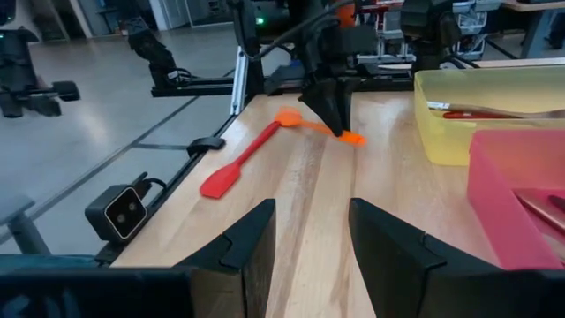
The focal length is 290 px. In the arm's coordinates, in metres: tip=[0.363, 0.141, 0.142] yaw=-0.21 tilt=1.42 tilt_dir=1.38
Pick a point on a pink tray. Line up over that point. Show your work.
Pink tray: at (516, 155)
Going straight down, the gripper lands: below the picture
Error right in the picture ≈ 0.217 m
Error up in the picture ≈ 0.172 m
Picture right, in the arm's axes = (cos(yaw), sin(yaw)) = (cos(-0.21), sin(-0.21)) = (0.978, -0.208)
Picture up, in the arm's axes = (-sin(yaw), cos(yaw)) = (0.208, 0.978)
Move = error right * picture right + error up * picture up = 0.217 * (0.978, -0.208) + 0.172 * (0.208, 0.978) = (0.248, 0.123) m
Target = tip + move = (0.363, 0.141) + (0.248, 0.123) = (0.611, 0.264) m
Distance to move = sqrt(0.248^2 + 0.123^2) = 0.277 m
Lined up already (within 0.02 m)? 0.277 >= 0.02, so no
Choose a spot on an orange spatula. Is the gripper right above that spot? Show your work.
Orange spatula: at (289, 116)
Going straight down, the gripper lands: below the picture
Error right in the picture ≈ -0.018 m
Error up in the picture ≈ 0.402 m
Picture right, in the arm's axes = (cos(yaw), sin(yaw)) = (cos(-0.21), sin(-0.21)) = (0.978, -0.208)
Picture up, in the arm's axes = (-sin(yaw), cos(yaw)) = (0.208, 0.978)
Move = error right * picture right + error up * picture up = -0.018 * (0.978, -0.208) + 0.402 * (0.208, 0.978) = (0.066, 0.397) m
Target = tip + move = (0.363, 0.141) + (0.066, 0.397) = (0.429, 0.538) m
Distance to move = sqrt(0.066^2 + 0.397^2) = 0.402 m
Lined up (within 0.02 m)? 0.402 >= 0.02, so no
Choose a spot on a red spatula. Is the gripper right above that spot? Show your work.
Red spatula: at (222, 179)
Going straight down, the gripper lands: below the picture
Error right in the picture ≈ -0.110 m
Error up in the picture ≈ 0.229 m
Picture right, in the arm's axes = (cos(yaw), sin(yaw)) = (cos(-0.21), sin(-0.21)) = (0.978, -0.208)
Picture up, in the arm's axes = (-sin(yaw), cos(yaw)) = (0.208, 0.978)
Move = error right * picture right + error up * picture up = -0.110 * (0.978, -0.208) + 0.229 * (0.208, 0.978) = (-0.060, 0.247) m
Target = tip + move = (0.363, 0.141) + (-0.060, 0.247) = (0.303, 0.388) m
Distance to move = sqrt((-0.060)^2 + 0.247^2) = 0.254 m
Lined up (within 0.02 m)? 0.254 >= 0.02, so no
